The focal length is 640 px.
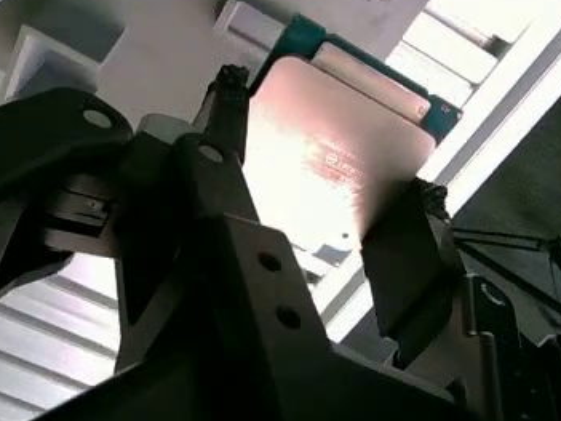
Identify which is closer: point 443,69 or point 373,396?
point 373,396

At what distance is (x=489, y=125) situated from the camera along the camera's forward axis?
0.311m

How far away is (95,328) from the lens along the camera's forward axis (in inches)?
15.49

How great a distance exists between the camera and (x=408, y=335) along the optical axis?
0.131m

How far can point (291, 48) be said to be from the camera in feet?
0.447

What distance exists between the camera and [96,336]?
0.397 metres

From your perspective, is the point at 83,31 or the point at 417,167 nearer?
the point at 417,167

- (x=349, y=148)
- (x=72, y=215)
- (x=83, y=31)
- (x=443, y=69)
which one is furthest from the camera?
(x=443, y=69)

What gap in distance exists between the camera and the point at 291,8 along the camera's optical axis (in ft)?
0.895

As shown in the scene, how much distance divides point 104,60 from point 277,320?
0.203 metres

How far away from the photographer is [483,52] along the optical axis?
0.290 meters

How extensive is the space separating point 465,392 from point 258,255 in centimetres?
3.7

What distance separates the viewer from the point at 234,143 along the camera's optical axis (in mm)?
121

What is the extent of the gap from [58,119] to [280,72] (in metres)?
0.051

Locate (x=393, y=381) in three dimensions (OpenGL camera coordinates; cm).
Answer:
(1.6, -2.3, -8.7)

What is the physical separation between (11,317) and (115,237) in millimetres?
322

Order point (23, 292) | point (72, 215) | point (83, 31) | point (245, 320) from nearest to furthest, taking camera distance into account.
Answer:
point (245, 320) → point (72, 215) → point (83, 31) → point (23, 292)

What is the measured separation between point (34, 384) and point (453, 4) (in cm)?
34.9

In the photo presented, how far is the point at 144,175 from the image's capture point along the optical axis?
0.344ft

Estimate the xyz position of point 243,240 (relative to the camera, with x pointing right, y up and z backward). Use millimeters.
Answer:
(-5, -4, -87)

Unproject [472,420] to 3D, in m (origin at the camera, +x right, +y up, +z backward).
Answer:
(0.026, -0.028, -0.086)

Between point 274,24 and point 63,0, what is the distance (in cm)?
9.3

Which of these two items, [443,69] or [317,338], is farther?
[443,69]
